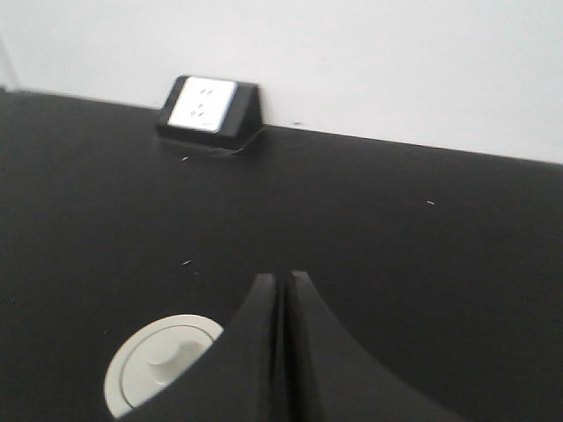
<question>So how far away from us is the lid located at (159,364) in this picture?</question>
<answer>~10.9 inches.</answer>
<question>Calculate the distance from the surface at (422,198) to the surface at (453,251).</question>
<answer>~3.5 inches.</answer>
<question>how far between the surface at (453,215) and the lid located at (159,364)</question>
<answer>~13.8 inches.</answer>
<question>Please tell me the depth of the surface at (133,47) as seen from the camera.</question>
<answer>~28.4 inches.</answer>
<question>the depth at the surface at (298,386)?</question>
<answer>~3.5 inches.</answer>
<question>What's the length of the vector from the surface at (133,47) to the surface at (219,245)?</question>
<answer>~16.7 inches.</answer>
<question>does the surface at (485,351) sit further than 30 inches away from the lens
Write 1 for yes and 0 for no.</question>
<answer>0</answer>
